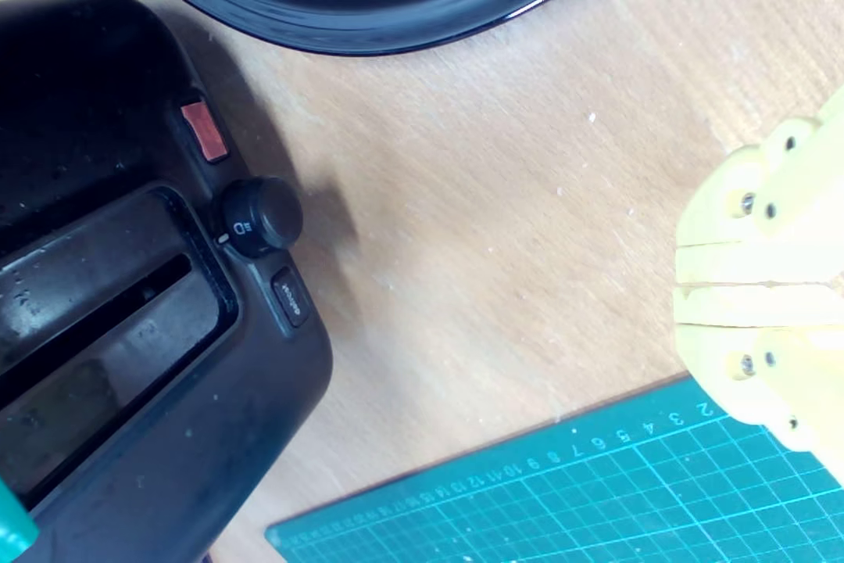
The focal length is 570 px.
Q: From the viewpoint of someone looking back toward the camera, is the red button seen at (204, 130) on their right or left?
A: right
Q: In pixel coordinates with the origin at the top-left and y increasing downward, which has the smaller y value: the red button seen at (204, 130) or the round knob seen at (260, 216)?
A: the red button
